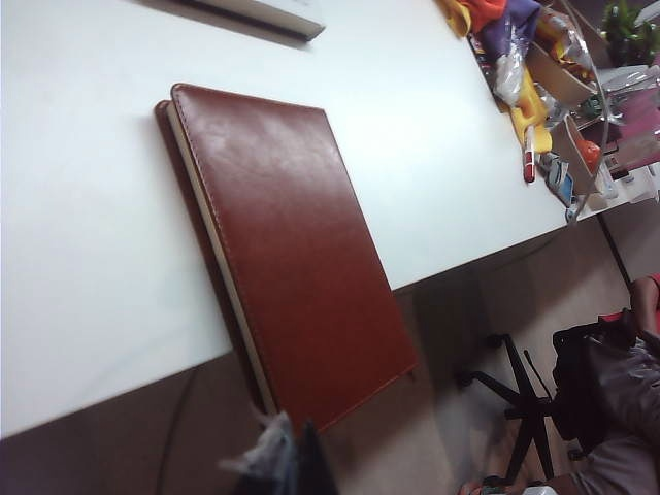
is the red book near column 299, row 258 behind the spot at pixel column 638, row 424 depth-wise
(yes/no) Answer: No
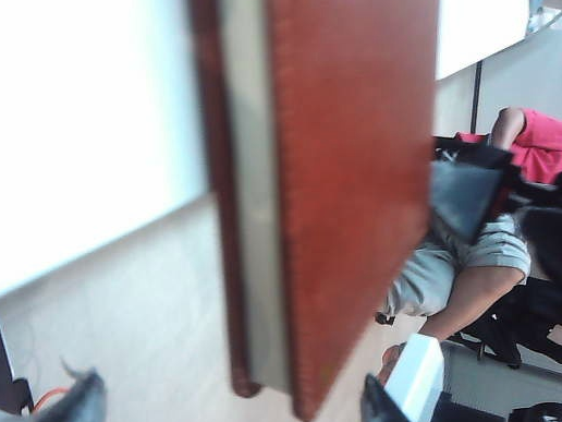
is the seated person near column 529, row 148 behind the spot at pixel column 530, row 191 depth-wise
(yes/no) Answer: Yes
